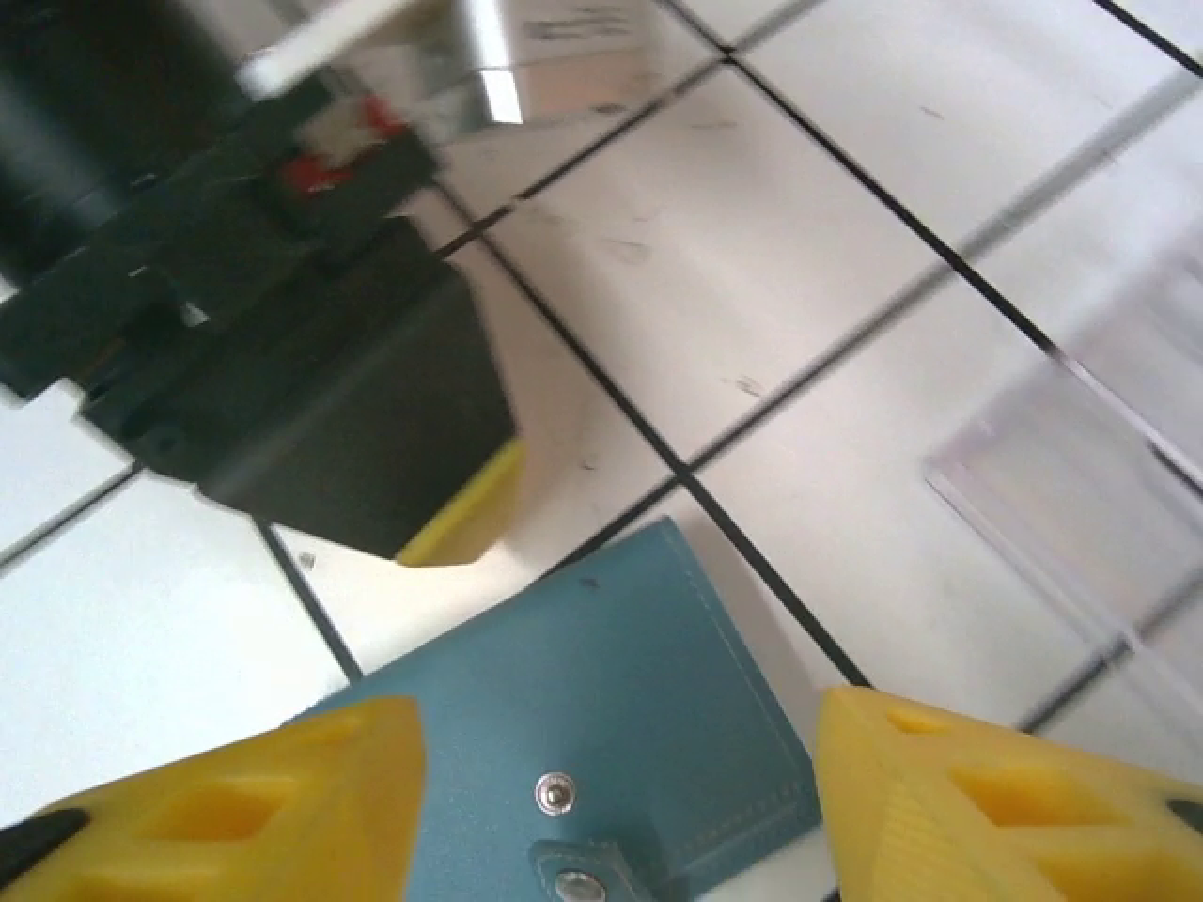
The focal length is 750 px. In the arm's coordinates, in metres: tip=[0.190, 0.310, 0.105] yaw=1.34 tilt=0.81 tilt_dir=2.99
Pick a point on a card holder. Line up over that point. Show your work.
Card holder: at (583, 715)
Where the gripper would land: (643, 730)
Error right in the picture ≈ -0.013 m
Error up in the picture ≈ 0.003 m
Picture right, in the arm's axes = (cos(yaw), sin(yaw)) = (cos(1.34), sin(1.34)) = (0.229, 0.973)
Picture up, in the arm's axes = (-sin(yaw), cos(yaw)) = (-0.973, 0.229)
Move = error right × picture right + error up × picture up = -0.013 × (0.229, 0.973) + 0.003 × (-0.973, 0.229) = (-0.006, -0.012) m
Target = tip + move = (0.190, 0.310) + (-0.006, -0.012) = (0.184, 0.298) m
Length of the move = √((-0.006)² + (-0.012)²) = 0.013 m
Lined up to begin with (within 0.02 m)? 0.013 < 0.02, so yes
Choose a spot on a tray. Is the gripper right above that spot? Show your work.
Tray: at (1109, 470)
Where the gripper would land: (643, 730)
Error right in the picture ≈ 0.121 m
Error up in the picture ≈ 0.060 m
Picture right, in the arm's axes = (cos(yaw), sin(yaw)) = (cos(1.34), sin(1.34)) = (0.229, 0.973)
Picture up, in the arm's axes = (-sin(yaw), cos(yaw)) = (-0.973, 0.229)
Move = error right × picture right + error up × picture up = 0.121 × (0.229, 0.973) + 0.060 × (-0.973, 0.229) = (-0.031, 0.131) m
Target = tip + move = (0.190, 0.310) + (-0.031, 0.131) = (0.159, 0.441) m
Length of the move = √((-0.031)² + 0.131²) = 0.135 m
Lined up (within 0.02 m)? 0.135 ≥ 0.02, so no
